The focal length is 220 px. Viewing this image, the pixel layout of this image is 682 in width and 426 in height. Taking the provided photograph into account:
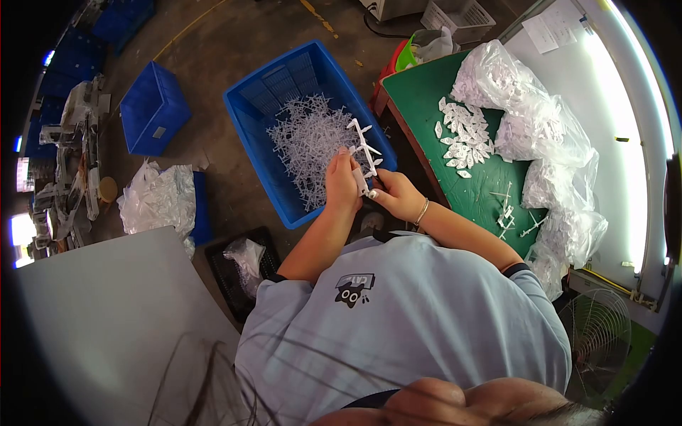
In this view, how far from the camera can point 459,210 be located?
653mm

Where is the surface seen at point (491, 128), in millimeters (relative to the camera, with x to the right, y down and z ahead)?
(502, -281, 605)

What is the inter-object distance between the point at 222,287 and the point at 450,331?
55.97 inches

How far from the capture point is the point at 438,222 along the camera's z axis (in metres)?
0.358

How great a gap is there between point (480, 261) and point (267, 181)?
0.901m

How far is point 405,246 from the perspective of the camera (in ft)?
0.984

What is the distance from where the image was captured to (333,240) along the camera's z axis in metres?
0.380

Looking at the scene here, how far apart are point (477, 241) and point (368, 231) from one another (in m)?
1.046

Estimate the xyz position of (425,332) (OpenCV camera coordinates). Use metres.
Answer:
(0.081, 0.128, 0.190)

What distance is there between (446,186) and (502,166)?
261 mm

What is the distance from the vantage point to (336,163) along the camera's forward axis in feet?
1.239

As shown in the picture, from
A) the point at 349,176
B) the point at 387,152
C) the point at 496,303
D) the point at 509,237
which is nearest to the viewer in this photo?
the point at 496,303

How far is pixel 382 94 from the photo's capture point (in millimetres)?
691

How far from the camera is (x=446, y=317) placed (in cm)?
19.7

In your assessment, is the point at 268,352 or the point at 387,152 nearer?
the point at 268,352

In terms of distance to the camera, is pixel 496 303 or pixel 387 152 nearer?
pixel 496 303

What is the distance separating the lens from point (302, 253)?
0.390 metres

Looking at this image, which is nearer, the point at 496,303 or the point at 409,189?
the point at 496,303

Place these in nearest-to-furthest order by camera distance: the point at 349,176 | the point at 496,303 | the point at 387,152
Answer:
the point at 496,303
the point at 349,176
the point at 387,152

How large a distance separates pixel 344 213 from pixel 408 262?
0.145 m

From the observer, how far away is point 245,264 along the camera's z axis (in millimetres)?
1153

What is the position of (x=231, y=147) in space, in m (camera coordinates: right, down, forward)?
(-0.868, -0.455, 1.410)

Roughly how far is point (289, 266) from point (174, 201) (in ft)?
3.844
